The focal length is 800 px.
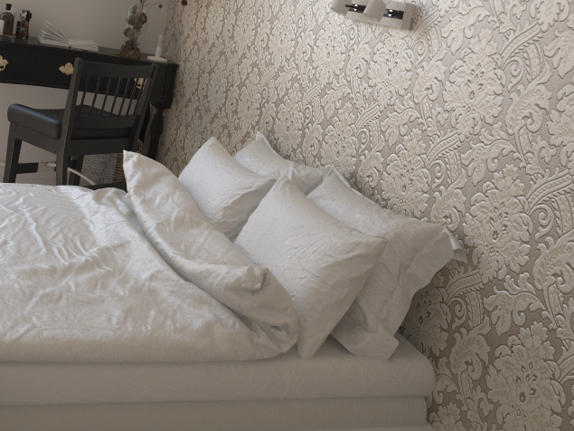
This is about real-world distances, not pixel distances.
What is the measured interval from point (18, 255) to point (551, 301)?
1.23 m

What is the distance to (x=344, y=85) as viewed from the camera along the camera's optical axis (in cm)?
247

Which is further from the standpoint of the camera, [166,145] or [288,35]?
[166,145]

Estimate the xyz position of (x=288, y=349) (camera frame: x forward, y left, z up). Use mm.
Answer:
(1813, -2, -291)

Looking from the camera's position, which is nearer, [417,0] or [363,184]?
[417,0]

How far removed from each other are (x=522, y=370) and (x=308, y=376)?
0.46 m

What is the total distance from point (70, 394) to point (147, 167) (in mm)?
1116

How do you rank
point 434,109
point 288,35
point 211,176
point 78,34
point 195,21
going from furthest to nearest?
1. point 78,34
2. point 195,21
3. point 288,35
4. point 211,176
5. point 434,109

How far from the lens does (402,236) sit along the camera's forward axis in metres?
1.98

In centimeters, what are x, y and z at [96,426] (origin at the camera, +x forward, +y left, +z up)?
(165, 39, -42)

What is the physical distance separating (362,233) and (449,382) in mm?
400

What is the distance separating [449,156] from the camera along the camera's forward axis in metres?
2.01

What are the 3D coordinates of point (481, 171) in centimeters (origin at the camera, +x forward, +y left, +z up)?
(191, -45, 10)

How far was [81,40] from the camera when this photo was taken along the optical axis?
3.90m

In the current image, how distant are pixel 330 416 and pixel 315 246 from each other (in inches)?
15.1

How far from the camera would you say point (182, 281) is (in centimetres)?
189

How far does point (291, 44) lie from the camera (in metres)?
2.82

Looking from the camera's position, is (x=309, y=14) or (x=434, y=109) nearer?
(x=434, y=109)

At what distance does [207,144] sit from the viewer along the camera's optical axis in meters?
2.78

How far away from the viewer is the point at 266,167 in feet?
8.42

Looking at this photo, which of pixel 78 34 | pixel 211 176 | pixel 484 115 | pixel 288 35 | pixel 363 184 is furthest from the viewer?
pixel 78 34

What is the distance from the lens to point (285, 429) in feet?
6.09

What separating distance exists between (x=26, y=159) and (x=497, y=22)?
9.54ft
